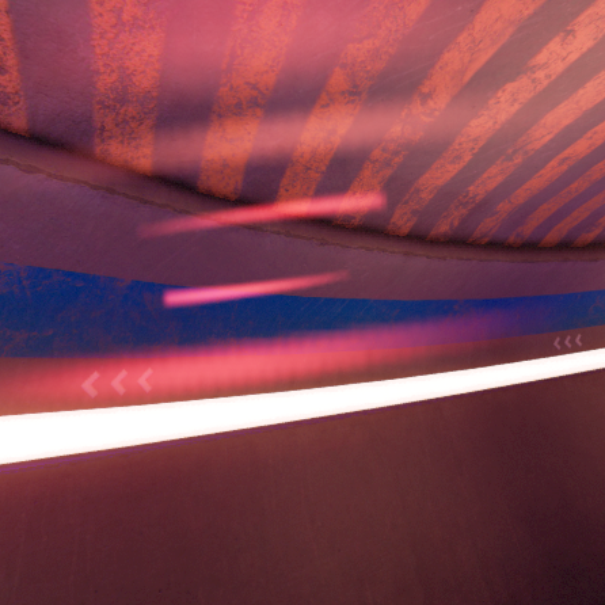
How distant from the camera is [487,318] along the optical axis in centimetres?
1545

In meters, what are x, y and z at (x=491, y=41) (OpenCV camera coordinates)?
(2.78, -3.89, 6.35)

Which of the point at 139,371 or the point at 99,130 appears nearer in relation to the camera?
the point at 99,130

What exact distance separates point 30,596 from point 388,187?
30.8 feet

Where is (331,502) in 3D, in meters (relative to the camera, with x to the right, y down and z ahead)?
(0.61, 4.64, 10.94)

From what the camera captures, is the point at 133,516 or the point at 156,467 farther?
the point at 156,467

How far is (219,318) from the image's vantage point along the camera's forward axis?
9.23m

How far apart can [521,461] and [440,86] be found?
12645 mm

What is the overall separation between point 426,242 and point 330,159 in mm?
4867

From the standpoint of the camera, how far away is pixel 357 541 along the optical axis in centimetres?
1100

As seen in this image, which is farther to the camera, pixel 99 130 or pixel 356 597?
pixel 356 597

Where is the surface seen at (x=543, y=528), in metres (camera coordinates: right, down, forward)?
(7.06, 6.60, 14.59)

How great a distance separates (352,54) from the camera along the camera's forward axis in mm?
5903

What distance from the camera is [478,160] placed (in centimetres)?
945

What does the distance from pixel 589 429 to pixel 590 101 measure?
12.7 meters

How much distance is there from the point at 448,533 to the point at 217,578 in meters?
6.91

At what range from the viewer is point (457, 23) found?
5.88 metres

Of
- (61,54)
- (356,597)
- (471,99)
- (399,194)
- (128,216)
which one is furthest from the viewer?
(356,597)

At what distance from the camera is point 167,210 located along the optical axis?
6.69 m

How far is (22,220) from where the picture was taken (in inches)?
218

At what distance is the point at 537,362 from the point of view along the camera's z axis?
57.8 ft

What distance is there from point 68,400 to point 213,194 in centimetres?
433

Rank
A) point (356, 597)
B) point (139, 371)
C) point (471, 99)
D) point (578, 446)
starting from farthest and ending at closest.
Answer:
1. point (578, 446)
2. point (356, 597)
3. point (139, 371)
4. point (471, 99)
